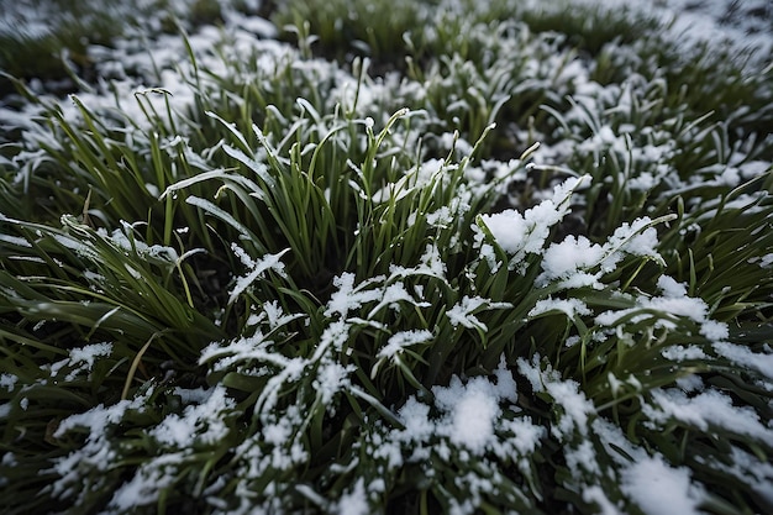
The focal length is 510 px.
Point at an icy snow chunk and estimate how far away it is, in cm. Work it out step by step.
Pixel: (527, 224)
Edge pixels: (478, 247), (583, 178)
Span in the image = √((583 − 478)² + (247 − 178)²) = 126 px
Real span ≈ 6.5 cm
Distance = focal length × real span ÷ span in the image = 510 × 6.5 ÷ 126 = 26.3 cm
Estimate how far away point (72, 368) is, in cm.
25.3
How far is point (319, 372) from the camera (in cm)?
23.8
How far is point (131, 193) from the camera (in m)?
0.302
